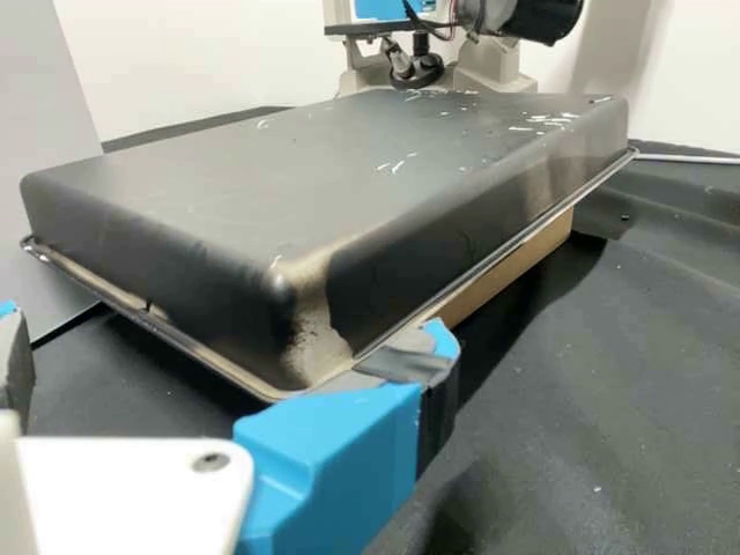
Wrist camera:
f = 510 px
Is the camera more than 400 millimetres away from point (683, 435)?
No.
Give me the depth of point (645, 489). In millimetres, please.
About 217 millimetres from the camera.
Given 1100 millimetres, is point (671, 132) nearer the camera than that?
Yes.
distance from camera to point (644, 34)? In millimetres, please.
Point (644, 34) sits about 595 millimetres away.
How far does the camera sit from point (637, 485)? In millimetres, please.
The camera is 220 millimetres from point (637, 485).
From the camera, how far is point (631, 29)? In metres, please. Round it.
0.60 metres, roughly.
